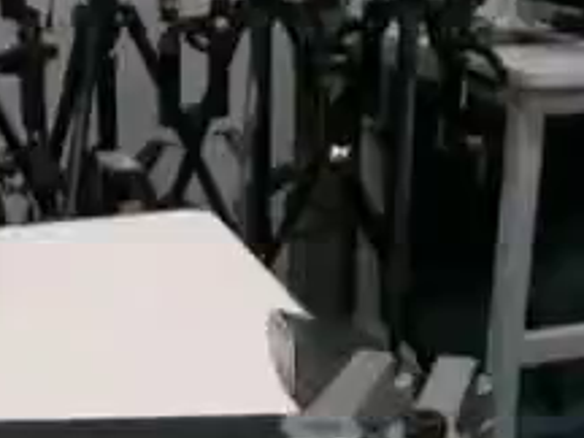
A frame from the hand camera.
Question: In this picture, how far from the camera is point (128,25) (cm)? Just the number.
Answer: 137.0

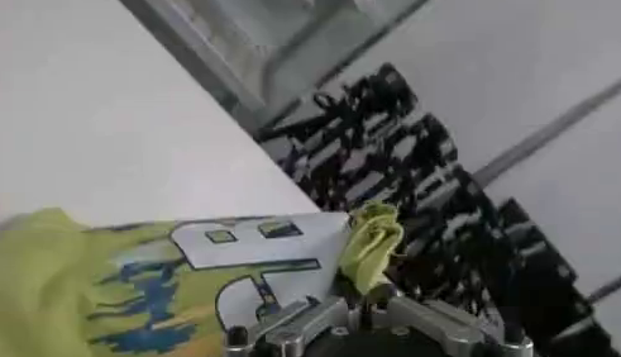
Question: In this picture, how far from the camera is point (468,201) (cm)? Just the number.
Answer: 146.5

